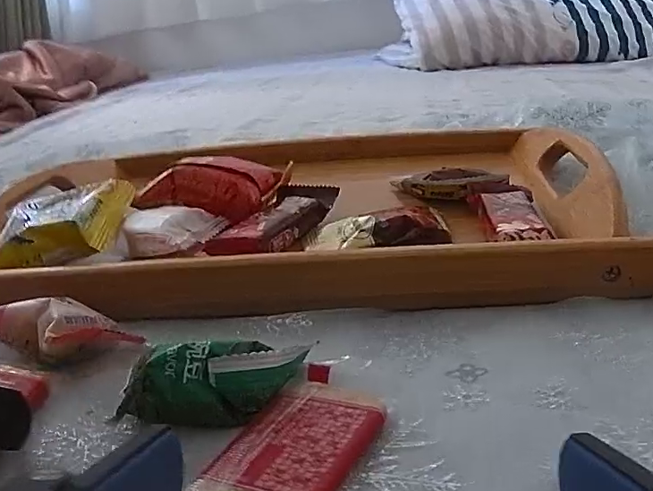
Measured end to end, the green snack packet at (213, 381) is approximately 49mm.
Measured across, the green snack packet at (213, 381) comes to 26mm.
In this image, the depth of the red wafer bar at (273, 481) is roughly 164mm.
